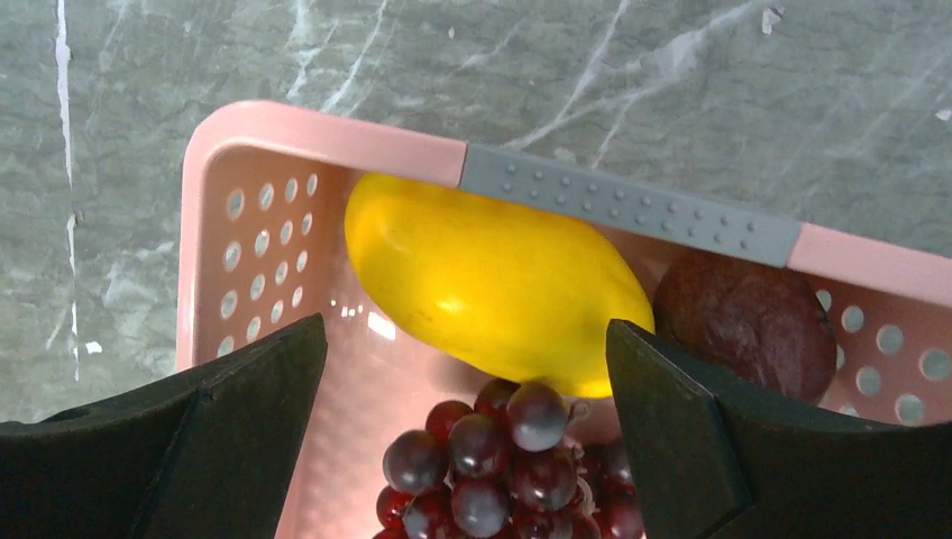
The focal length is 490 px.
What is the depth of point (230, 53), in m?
0.185
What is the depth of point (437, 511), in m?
0.166
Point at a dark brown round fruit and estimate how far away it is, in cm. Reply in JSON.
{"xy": [739, 309], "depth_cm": 15.4}
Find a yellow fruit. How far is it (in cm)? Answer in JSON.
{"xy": [497, 277], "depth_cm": 15.1}
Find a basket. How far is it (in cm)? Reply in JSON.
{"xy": [289, 173], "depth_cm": 15.0}
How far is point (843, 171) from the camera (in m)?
0.188
